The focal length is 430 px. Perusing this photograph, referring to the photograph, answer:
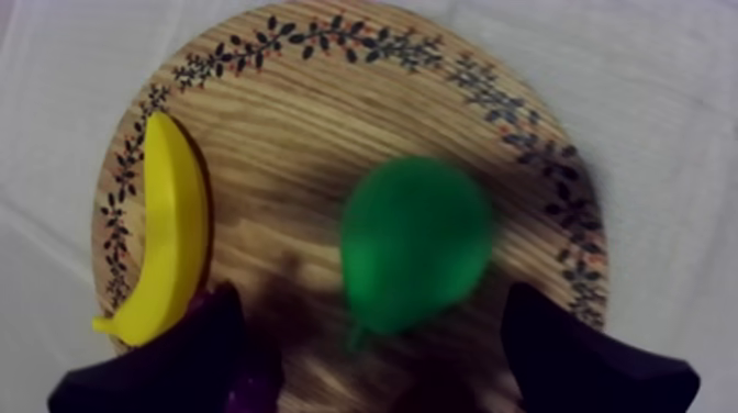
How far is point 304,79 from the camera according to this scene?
228mm

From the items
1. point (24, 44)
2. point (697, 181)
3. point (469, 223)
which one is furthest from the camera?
point (24, 44)

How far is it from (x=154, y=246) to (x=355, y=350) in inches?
5.16

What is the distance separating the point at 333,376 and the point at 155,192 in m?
0.151

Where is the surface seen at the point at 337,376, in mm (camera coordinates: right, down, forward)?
(-19, 101, 243)

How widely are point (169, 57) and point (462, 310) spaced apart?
0.245 metres

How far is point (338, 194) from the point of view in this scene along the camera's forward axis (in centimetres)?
23.3

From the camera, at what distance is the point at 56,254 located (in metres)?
0.291

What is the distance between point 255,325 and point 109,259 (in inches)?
4.71

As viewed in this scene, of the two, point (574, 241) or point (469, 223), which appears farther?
point (574, 241)

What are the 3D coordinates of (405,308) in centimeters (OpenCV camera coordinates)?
(1.5, 4.0, 16.9)

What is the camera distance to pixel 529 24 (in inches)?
8.04

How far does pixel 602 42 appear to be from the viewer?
0.642 ft

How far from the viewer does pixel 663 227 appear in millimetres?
195

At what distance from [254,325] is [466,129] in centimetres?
17.1

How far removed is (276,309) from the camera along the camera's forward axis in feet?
0.811

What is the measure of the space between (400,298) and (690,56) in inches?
8.46

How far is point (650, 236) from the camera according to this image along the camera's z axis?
0.649 feet

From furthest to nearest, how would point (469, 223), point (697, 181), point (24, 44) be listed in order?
point (24, 44)
point (697, 181)
point (469, 223)

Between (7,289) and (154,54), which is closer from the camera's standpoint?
(154,54)

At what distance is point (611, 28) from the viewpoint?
19.4cm

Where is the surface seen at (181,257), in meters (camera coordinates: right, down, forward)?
(-0.104, 0.027, 0.220)

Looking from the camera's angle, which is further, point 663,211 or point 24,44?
point 24,44
